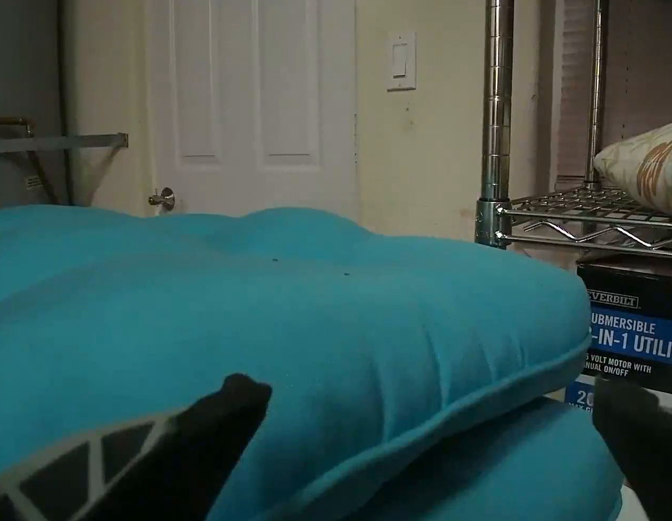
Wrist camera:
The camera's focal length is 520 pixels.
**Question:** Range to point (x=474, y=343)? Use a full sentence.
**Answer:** Point (x=474, y=343) has a depth from the camera of 0.222m.

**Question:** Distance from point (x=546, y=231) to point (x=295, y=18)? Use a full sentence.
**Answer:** The actual distance between point (x=295, y=18) and point (x=546, y=231) is close to 1.005m.

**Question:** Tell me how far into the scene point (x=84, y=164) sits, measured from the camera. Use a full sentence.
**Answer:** The distance between the lens and point (x=84, y=164) is 1.842m.

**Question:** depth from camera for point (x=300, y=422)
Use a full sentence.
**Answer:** The camera depth at point (x=300, y=422) is 0.152m.

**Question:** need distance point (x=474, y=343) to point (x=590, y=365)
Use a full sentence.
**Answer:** The distance from point (x=474, y=343) to point (x=590, y=365) is 0.296m.

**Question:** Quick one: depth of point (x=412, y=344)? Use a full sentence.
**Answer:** Along the camera's viewing axis, point (x=412, y=344) is 0.197m out.

